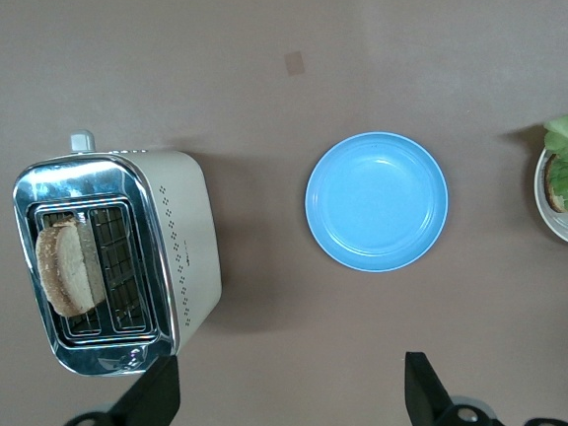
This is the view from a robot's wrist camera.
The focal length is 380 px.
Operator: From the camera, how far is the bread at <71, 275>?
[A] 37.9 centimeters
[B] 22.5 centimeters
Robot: [A]
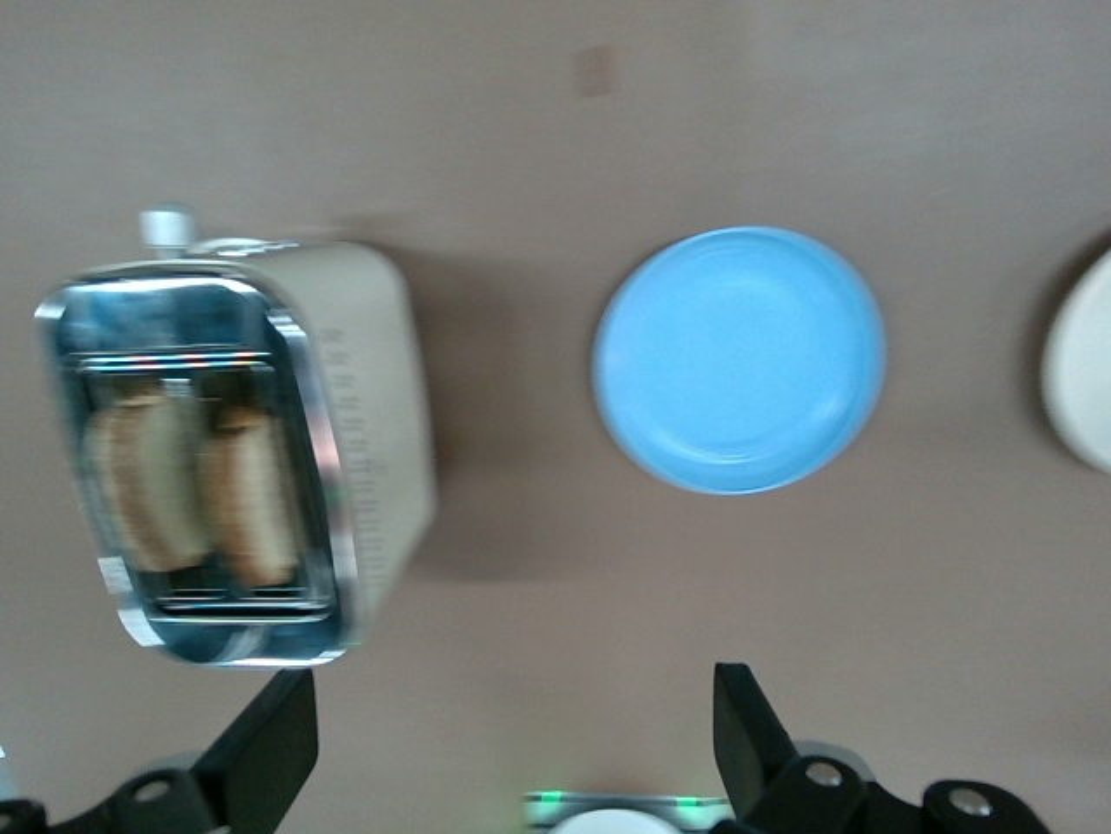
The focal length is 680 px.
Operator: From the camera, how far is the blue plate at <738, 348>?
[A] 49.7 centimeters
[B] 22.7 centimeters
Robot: [A]
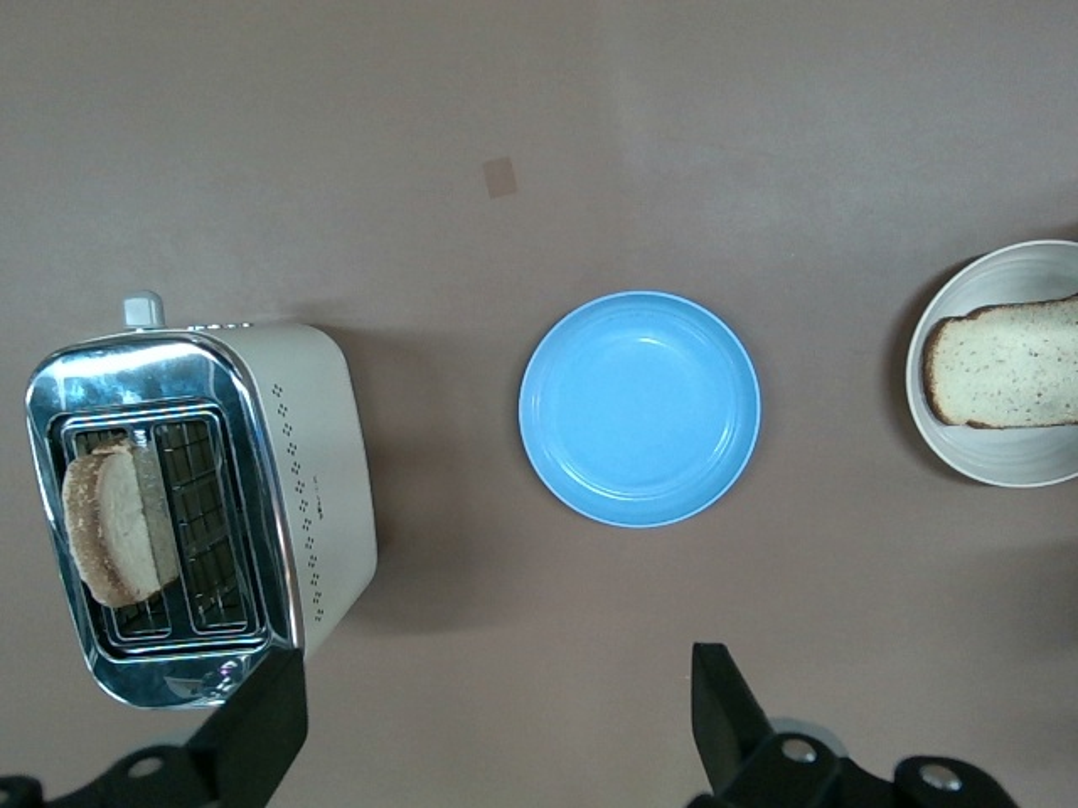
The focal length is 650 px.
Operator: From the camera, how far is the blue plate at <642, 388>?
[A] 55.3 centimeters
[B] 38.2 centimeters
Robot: [A]
